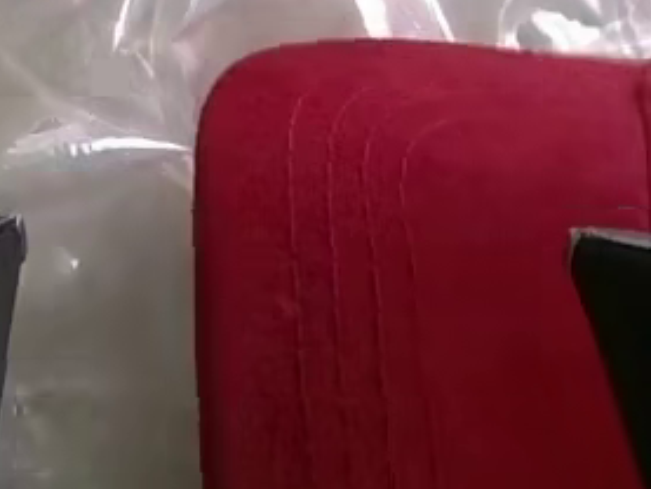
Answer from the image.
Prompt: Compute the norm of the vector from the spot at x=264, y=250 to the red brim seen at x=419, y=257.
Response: 23 millimeters

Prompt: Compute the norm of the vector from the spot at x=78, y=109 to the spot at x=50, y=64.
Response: 9 millimeters

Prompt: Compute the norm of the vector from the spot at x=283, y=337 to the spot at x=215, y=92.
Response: 45 millimeters

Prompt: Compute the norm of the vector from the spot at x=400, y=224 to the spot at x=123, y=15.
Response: 59 millimeters

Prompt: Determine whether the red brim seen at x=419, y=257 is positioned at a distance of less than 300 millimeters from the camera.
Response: yes

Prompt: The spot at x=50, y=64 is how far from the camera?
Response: 141 millimeters

